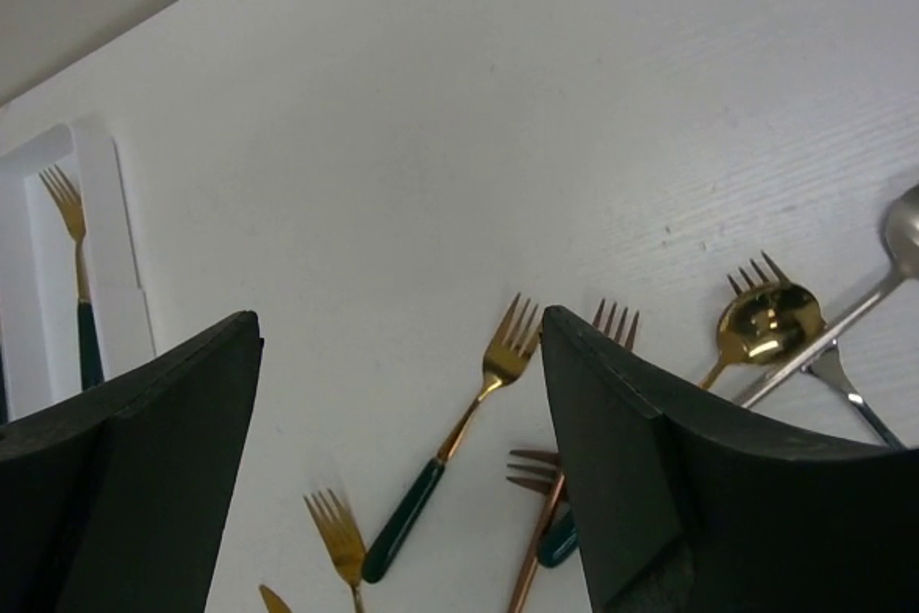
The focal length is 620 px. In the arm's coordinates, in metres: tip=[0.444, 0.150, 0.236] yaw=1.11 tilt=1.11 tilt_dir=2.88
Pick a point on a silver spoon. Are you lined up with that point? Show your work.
Silver spoon: pixel (896, 225)
Spot straight below the gripper: (560, 345)
Error right in the image ≈ 0.156 m
Error up in the image ≈ 0.048 m
Image right, in the arm's axes = (cos(yaw), sin(yaw)) = (cos(1.11), sin(1.11)) = (0.445, 0.896)
Image up, in the arm's axes = (-sin(yaw), cos(yaw)) = (-0.896, 0.445)
Move = error right × image right + error up × image up = 0.156 × (0.445, 0.896) + 0.048 × (-0.896, 0.445) = (0.026, 0.161) m
Target = tip + move = (0.444, 0.150) + (0.026, 0.161) = (0.470, 0.311) m
Distance to move = √(0.026² + 0.161²) = 0.163 m
Lined up (within 0.02 m)? 0.163 ≥ 0.02, so no
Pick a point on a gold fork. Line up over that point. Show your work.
Gold fork: pixel (514, 343)
Spot straight below the gripper: (560, 345)
Error right in the image ≈ -0.025 m
Error up in the image ≈ 0.002 m
Image right, in the arm's axes = (cos(yaw), sin(yaw)) = (cos(1.11), sin(1.11)) = (0.445, 0.896)
Image up, in the arm's axes = (-sin(yaw), cos(yaw)) = (-0.896, 0.445)
Move = error right × image right + error up × image up = -0.025 × (0.445, 0.896) + 0.002 × (-0.896, 0.445) = (-0.013, -0.022) m
Target = tip + move = (0.444, 0.150) + (-0.013, -0.022) = (0.431, 0.128) m
Distance to move = √((-0.013)² + (-0.022)²) = 0.026 m
Lined up before moving (within 0.02 m)? 0.026 ≥ 0.02, so no
